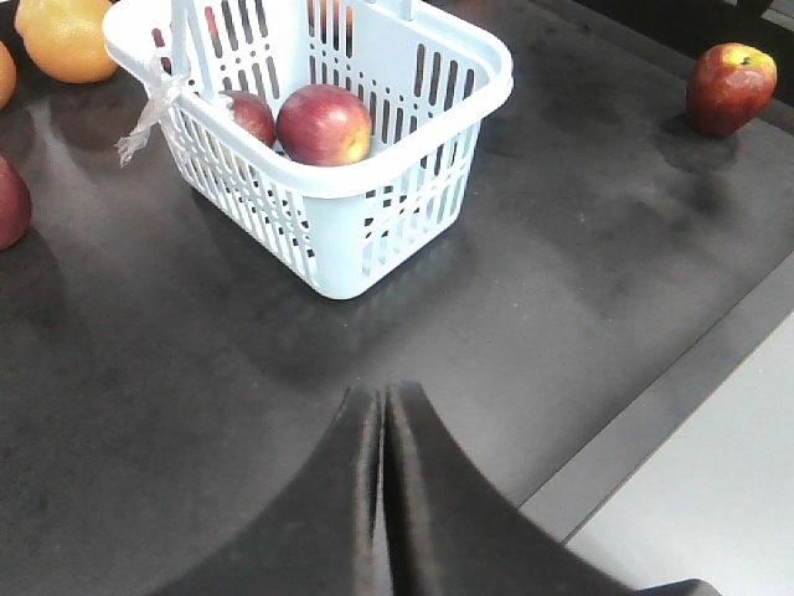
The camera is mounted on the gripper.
Can I get the width of the apple at 735,77 (cm)? Return JSON.
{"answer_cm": 6.7}
If I'm looking through this camera, how far away is the apple at 735,77 (cm)? Return JSON.
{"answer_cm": 54.4}
What's the depth of the basket in this frame (cm)? Return JSON.
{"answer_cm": 47.4}
